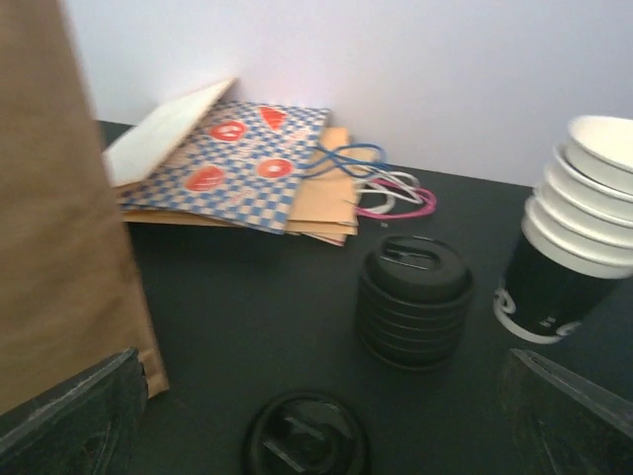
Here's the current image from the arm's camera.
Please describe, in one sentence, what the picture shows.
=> The picture shows a dark tabletop bearing stacked paper cups, black lids, a brown paper item, a pile of flat paper items with a blue checked pattern, and some coloured cords, with two gripper fingers visible at the lower edges.
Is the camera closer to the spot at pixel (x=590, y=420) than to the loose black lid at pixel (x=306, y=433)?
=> yes
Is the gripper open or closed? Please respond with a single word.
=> Open
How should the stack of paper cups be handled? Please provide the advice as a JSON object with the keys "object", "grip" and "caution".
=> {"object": "stack of paper cups", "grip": "hold gently around the sides and keep upright", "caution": "avoid squeezing hard, as the cups may crush or come apart"}
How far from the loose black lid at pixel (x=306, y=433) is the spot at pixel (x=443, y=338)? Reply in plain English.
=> My estimate is 120 millimetres.
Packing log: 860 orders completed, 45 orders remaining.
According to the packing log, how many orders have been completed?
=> 860 orders
